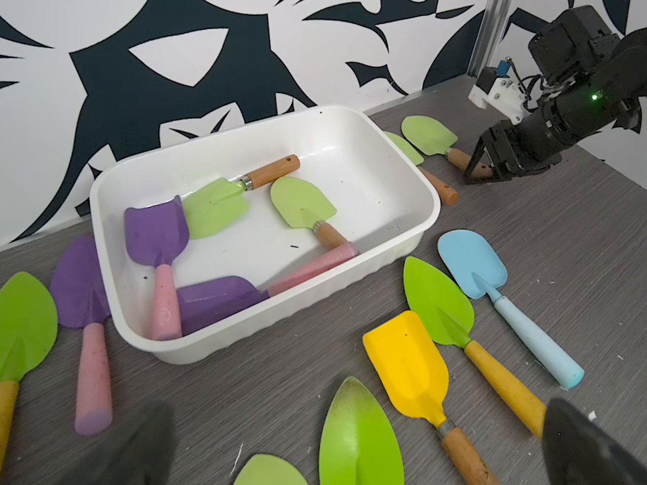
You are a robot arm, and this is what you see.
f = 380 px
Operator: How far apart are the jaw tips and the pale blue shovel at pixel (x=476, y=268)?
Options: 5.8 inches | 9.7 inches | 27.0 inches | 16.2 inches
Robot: 16.2 inches
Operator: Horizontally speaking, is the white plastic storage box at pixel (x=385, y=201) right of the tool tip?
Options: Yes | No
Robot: Yes
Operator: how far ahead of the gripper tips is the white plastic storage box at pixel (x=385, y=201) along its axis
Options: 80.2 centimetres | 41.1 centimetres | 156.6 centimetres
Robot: 41.1 centimetres
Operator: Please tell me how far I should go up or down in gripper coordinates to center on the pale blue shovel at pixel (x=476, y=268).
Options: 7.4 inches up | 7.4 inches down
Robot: 7.4 inches down
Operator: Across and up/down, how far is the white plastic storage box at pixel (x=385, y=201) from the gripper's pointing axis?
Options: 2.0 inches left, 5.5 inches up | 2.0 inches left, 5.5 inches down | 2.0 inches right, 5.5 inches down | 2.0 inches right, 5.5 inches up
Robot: 2.0 inches right, 5.5 inches down
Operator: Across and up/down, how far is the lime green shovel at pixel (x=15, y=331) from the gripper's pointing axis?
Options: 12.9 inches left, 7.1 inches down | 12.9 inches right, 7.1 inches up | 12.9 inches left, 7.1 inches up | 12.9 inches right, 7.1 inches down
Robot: 12.9 inches left, 7.1 inches down
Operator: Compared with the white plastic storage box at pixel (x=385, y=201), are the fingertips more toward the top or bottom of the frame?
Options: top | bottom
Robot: bottom
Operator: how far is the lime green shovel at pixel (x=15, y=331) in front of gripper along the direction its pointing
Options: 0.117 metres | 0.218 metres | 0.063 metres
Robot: 0.218 metres
